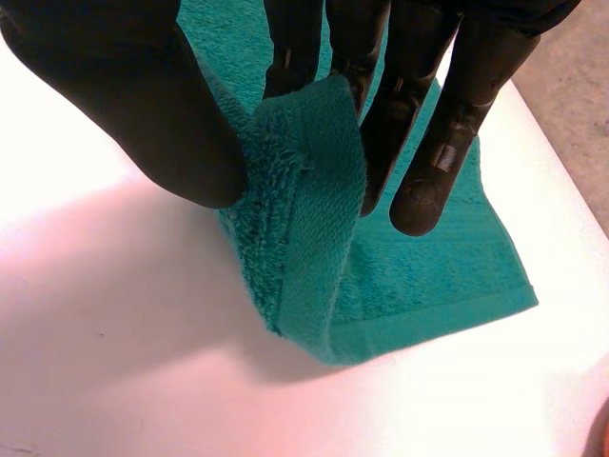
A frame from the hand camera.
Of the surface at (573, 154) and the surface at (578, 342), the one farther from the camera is the surface at (573, 154).
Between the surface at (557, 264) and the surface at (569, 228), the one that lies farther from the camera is the surface at (569, 228).
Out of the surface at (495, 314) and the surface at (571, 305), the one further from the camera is the surface at (571, 305).
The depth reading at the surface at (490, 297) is 29.4 cm.
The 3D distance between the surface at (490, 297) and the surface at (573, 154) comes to 43.7 cm.
